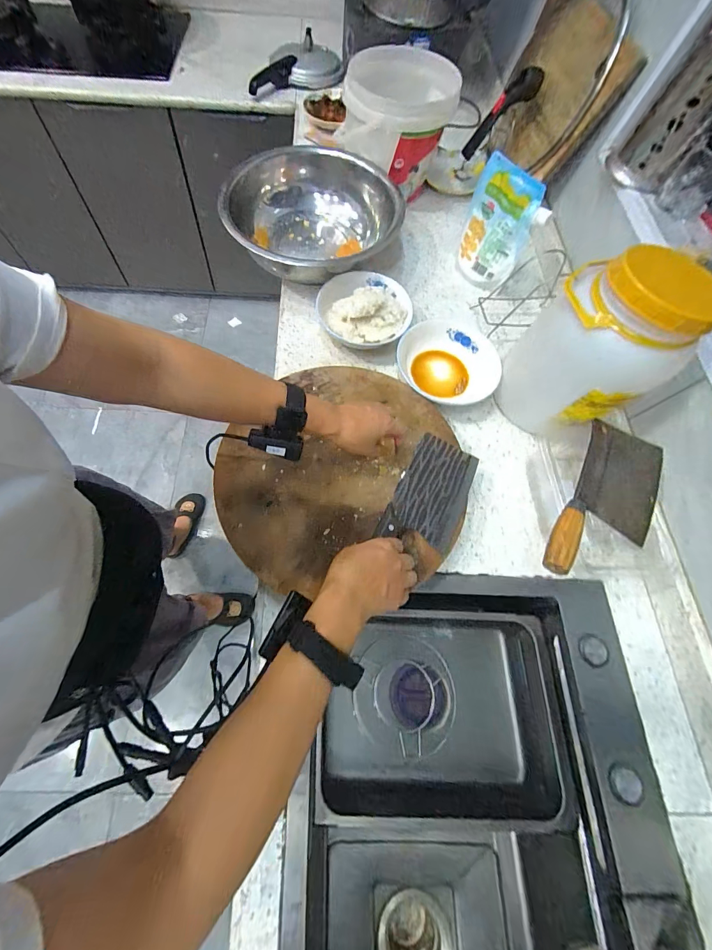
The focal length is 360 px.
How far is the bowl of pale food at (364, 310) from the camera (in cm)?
69.4
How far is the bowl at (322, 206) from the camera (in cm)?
76.2
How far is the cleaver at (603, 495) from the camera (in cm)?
49.0
